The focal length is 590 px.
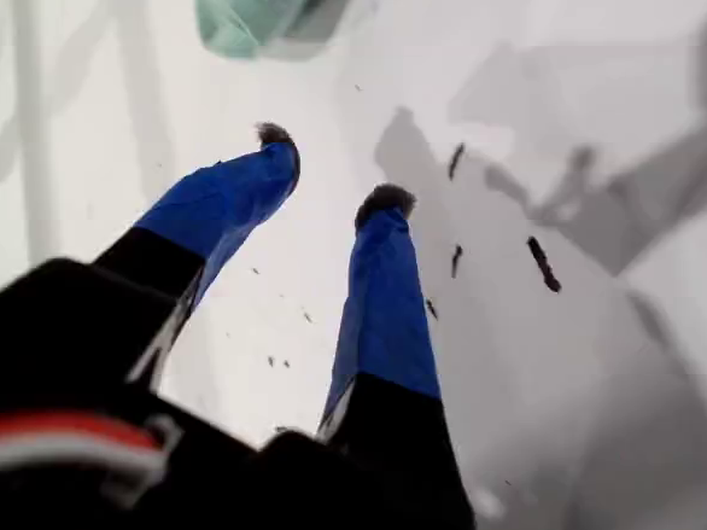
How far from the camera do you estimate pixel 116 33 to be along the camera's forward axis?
1.047 feet

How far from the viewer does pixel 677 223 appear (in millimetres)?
145

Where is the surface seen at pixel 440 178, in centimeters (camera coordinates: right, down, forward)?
(2.8, -2.8, 18.8)

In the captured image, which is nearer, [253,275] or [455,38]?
[455,38]

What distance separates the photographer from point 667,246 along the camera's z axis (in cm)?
14.7

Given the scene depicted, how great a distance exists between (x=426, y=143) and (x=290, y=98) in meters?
0.069

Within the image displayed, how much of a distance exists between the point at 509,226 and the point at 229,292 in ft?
0.462

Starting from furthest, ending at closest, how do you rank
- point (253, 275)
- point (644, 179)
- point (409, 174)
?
point (253, 275), point (409, 174), point (644, 179)

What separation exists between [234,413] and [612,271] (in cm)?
18.0

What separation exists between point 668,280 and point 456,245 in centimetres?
6.1

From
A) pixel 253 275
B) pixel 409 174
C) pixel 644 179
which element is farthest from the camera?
pixel 253 275

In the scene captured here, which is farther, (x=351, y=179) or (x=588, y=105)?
(x=351, y=179)

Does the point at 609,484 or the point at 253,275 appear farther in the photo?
the point at 253,275

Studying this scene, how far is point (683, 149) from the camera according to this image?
5.61 inches

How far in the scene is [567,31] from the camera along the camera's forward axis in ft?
0.518

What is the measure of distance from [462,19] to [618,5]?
45 millimetres

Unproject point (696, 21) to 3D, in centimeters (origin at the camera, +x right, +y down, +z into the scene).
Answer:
(8.0, -5.7, 13.8)

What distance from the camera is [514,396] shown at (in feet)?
0.588

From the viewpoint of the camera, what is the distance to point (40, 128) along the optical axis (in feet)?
1.316

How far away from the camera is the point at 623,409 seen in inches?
6.24

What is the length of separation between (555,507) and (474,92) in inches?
4.92

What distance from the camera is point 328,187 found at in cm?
22.1

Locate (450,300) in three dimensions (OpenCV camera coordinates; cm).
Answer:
(3.1, 1.1, 19.0)
